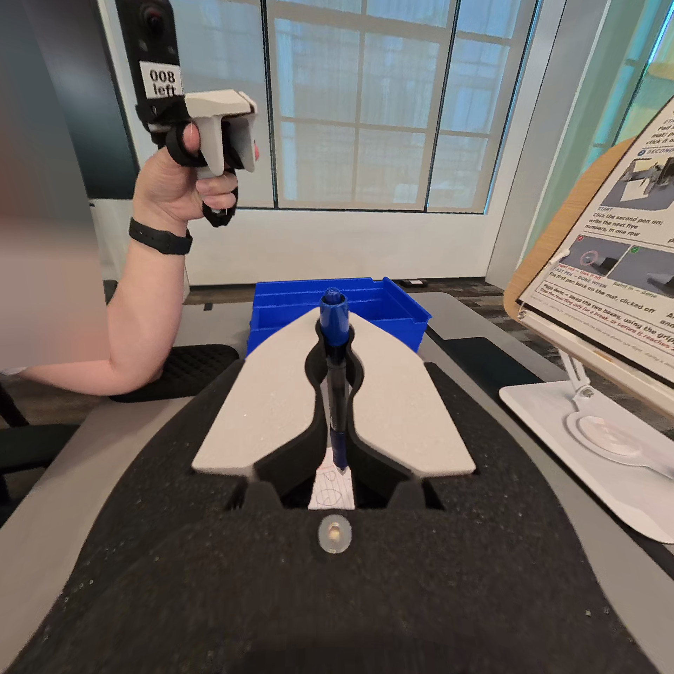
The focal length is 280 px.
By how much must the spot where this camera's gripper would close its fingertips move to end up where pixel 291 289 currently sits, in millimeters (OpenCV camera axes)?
(-94, -89, 453)

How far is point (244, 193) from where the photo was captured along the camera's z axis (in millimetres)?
2574

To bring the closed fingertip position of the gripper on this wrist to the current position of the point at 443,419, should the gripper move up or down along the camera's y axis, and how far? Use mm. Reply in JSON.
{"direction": "down", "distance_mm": 32}

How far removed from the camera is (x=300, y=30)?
216.8 centimetres

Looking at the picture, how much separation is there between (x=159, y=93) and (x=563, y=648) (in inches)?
17.63

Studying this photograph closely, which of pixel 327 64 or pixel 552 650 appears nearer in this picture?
pixel 552 650

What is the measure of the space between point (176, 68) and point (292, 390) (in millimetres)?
392

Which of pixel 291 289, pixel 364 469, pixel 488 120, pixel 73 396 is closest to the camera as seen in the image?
pixel 364 469

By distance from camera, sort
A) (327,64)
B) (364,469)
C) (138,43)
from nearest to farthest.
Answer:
(364,469), (138,43), (327,64)

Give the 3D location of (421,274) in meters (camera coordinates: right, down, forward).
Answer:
(0.978, -0.725, 3.290)

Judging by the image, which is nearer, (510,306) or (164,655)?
(164,655)

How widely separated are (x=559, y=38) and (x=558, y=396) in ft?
12.01

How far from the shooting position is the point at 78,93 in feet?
3.68

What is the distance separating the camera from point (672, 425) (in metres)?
1.40

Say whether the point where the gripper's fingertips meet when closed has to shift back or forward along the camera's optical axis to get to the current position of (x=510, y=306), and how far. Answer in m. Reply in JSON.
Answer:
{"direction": "forward", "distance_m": 0.269}

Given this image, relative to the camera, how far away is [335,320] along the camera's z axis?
0.10m

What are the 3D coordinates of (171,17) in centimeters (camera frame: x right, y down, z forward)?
(-15.6, -30.2, 26.7)

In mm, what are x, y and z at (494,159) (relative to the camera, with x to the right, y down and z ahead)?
(1617, -1831, 2912)

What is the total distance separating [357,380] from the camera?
0.294 ft

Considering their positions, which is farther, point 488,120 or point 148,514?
point 488,120

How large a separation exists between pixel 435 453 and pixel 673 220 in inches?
15.08

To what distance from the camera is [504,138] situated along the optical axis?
110.56 inches

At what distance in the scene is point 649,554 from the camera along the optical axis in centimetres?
25.6

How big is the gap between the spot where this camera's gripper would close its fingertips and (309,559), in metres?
0.11

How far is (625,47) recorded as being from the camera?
91.47 inches

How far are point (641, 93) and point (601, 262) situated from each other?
14.713ft

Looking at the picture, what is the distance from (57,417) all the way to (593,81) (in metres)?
4.52
